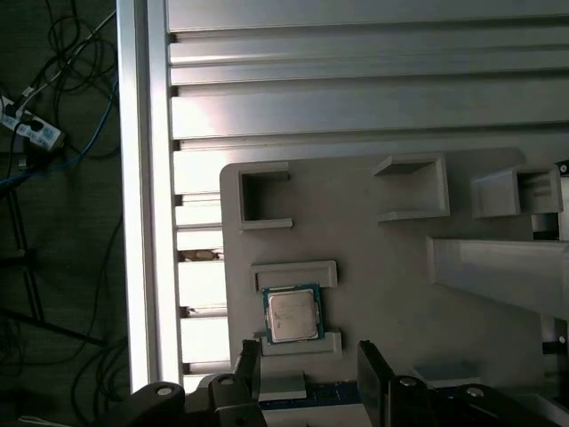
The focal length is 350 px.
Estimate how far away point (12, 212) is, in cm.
106.5
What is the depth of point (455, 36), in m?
0.258
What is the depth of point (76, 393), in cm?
107.5
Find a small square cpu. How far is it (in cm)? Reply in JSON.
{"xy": [293, 307], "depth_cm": 23.0}
